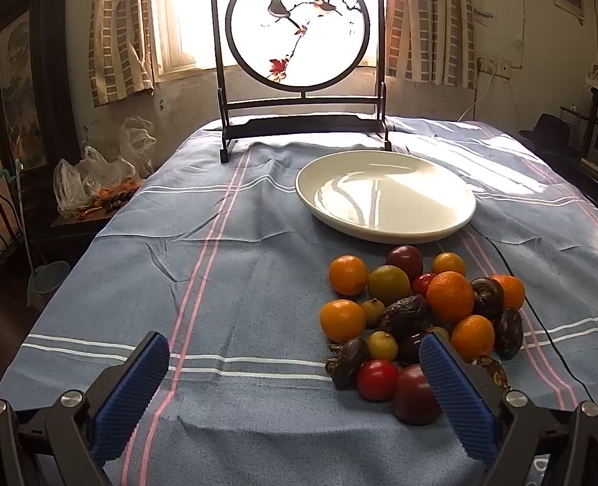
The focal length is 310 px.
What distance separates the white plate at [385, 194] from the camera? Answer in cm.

44.1

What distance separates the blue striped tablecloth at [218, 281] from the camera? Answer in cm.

31.2

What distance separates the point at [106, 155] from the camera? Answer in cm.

129.5

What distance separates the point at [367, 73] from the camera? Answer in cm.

117.9

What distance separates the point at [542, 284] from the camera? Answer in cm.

27.2

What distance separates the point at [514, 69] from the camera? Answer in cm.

106.7

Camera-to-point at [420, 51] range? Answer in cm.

94.8

